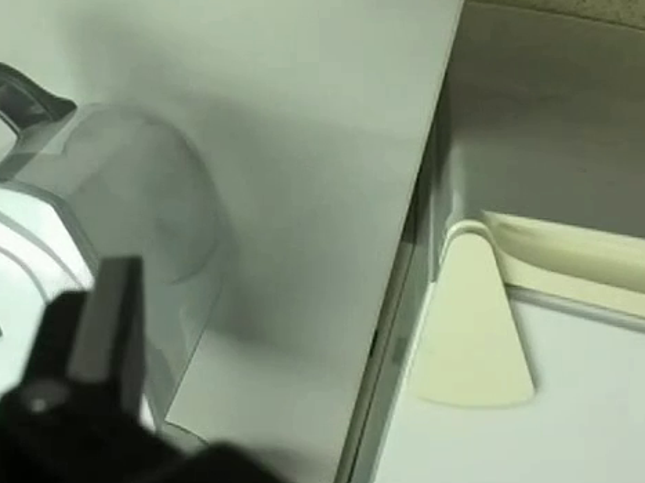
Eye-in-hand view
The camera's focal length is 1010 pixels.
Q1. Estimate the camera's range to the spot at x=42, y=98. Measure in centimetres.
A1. Depth: 65.7 cm.

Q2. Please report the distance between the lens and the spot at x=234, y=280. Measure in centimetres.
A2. The camera is 79.0 cm from the spot at x=234, y=280.

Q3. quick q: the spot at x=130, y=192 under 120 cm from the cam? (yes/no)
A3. Yes

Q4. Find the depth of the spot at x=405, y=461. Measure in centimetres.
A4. It's 66.4 cm away.

